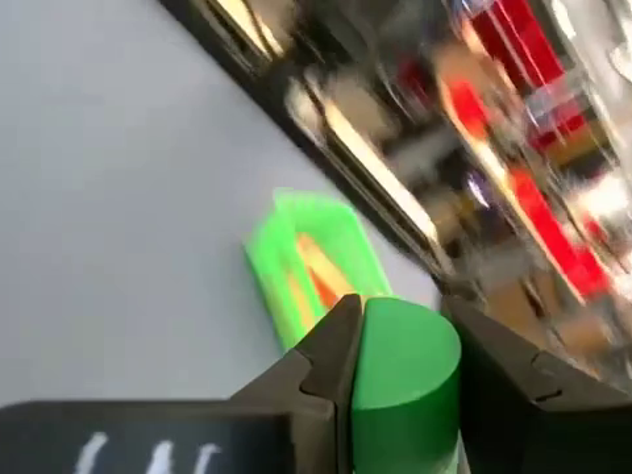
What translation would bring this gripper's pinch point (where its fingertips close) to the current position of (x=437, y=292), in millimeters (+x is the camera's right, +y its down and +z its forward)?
(153, 61, 487)

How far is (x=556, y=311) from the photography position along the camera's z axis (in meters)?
3.242

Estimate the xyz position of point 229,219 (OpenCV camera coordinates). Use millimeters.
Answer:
(-67, -14, 345)

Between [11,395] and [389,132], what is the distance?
3073mm

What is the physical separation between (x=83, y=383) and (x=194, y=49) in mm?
330

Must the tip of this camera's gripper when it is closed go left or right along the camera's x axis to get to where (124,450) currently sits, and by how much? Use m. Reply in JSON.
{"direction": "left", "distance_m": 0.038}

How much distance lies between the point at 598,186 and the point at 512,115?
3.846ft

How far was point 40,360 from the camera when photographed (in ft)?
0.672

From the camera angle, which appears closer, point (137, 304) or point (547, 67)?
point (137, 304)

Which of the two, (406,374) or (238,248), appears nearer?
(406,374)

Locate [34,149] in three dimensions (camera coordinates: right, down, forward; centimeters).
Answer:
(-15.7, -4.9, 25.3)

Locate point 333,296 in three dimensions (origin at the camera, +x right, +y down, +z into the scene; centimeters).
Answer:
(1.6, 5.0, 35.8)

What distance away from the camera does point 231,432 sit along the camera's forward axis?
35 millimetres

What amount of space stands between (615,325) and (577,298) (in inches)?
15.51

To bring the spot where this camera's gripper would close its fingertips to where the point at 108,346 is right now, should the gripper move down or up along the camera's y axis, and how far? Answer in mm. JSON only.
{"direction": "down", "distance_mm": 38}

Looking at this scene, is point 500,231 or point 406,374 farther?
point 500,231

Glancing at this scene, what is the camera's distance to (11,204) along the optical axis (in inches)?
9.03

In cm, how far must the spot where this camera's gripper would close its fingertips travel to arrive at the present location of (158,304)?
19.4

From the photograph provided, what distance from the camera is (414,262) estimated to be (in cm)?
58.2

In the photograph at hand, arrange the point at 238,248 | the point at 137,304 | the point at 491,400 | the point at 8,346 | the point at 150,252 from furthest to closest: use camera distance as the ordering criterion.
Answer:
the point at 238,248
the point at 150,252
the point at 137,304
the point at 8,346
the point at 491,400

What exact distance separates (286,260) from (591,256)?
10.823 feet

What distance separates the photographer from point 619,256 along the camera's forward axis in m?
3.012

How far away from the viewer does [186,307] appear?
0.276m

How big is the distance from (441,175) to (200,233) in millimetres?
2854

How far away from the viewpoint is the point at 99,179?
0.903 feet

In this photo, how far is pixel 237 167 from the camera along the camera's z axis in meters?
0.386

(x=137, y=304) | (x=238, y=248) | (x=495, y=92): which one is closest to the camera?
(x=137, y=304)
